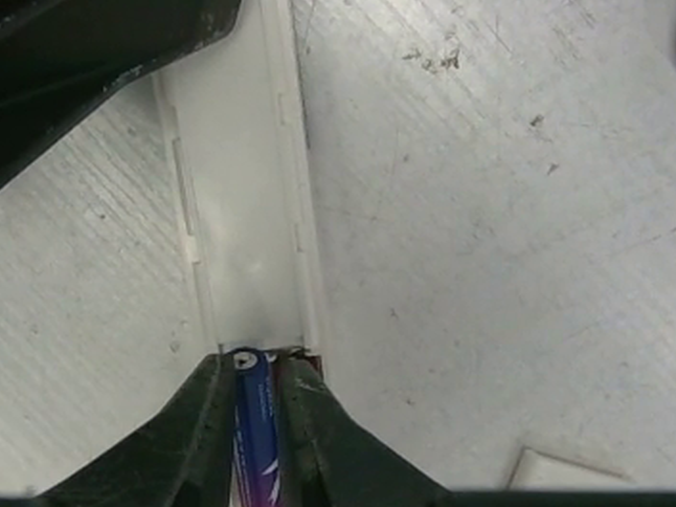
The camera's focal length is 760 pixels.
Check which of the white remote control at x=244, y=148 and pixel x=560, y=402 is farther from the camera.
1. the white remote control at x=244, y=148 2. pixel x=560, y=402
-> 2
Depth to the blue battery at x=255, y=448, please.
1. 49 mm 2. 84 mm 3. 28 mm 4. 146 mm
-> 4
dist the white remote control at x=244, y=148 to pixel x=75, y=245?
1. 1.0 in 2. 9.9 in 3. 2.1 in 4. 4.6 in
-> 3
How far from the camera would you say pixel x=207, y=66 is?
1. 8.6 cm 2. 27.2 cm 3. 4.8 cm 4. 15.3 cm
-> 4
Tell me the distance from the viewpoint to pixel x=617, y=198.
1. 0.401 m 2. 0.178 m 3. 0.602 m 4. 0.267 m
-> 2
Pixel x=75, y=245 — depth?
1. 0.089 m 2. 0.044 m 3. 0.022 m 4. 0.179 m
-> 4
